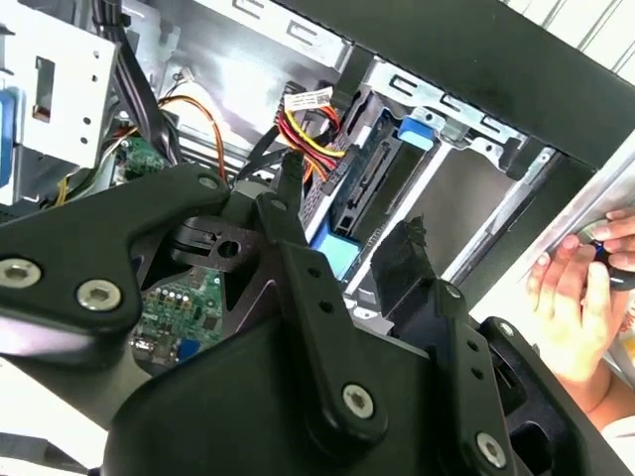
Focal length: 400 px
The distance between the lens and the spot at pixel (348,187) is 214mm.
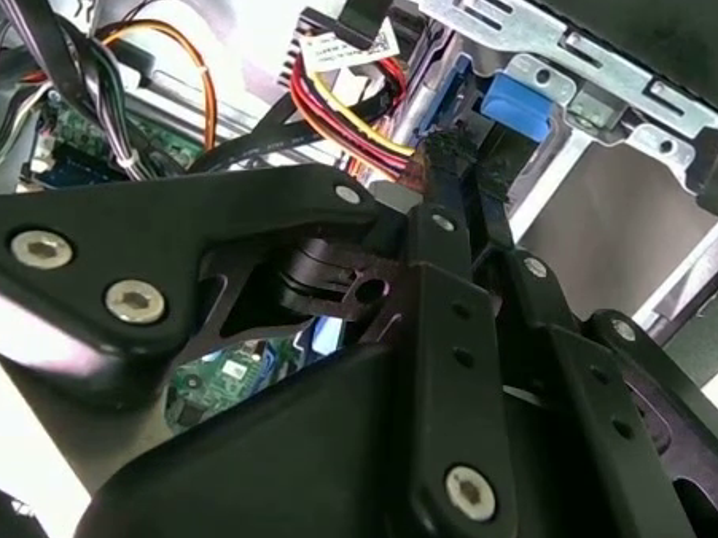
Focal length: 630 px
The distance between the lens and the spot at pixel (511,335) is 111mm.
